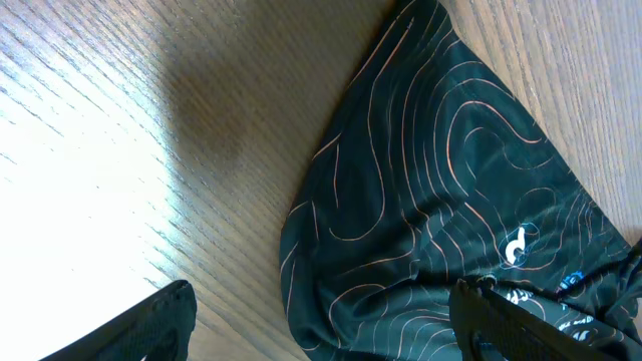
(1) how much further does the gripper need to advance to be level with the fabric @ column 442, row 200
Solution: 12 cm in the pointing direction.
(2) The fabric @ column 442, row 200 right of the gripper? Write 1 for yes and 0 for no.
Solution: 1
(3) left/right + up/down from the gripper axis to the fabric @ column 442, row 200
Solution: Move the gripper 8 cm to the right and 3 cm down.
